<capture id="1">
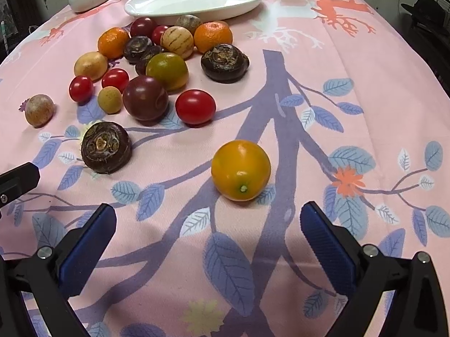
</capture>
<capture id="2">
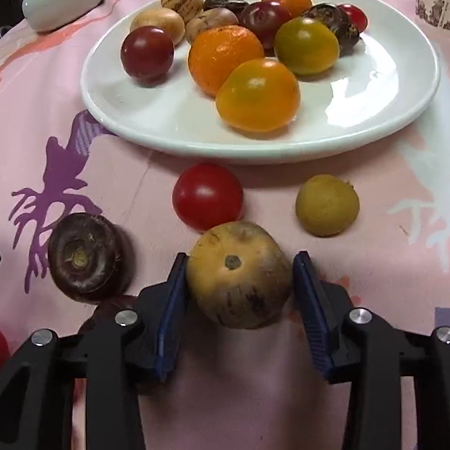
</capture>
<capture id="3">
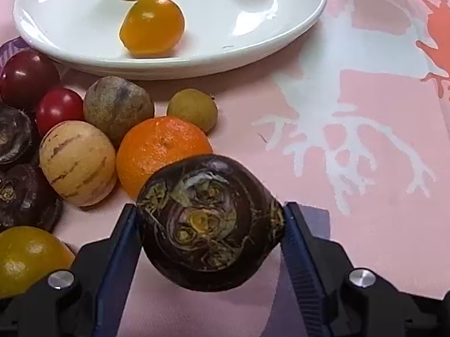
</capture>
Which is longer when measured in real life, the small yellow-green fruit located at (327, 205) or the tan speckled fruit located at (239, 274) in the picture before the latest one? the tan speckled fruit
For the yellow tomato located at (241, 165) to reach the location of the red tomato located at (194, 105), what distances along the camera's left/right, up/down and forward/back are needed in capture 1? 0.029 m to the left; 0.042 m up; 0.050 m forward
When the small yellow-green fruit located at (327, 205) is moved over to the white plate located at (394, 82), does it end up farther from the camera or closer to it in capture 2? farther
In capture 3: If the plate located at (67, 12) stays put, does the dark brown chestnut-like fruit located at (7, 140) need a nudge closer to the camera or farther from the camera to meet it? farther
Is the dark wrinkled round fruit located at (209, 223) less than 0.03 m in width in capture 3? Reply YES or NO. NO
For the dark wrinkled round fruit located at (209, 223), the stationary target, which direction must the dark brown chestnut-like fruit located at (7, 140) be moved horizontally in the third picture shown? right
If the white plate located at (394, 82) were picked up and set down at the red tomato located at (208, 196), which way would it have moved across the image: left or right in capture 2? left
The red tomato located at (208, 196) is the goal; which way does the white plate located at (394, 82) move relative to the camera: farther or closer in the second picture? closer
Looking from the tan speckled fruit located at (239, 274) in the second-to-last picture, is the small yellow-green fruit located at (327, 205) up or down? up
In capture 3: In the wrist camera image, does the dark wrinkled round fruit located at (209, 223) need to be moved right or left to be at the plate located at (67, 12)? left
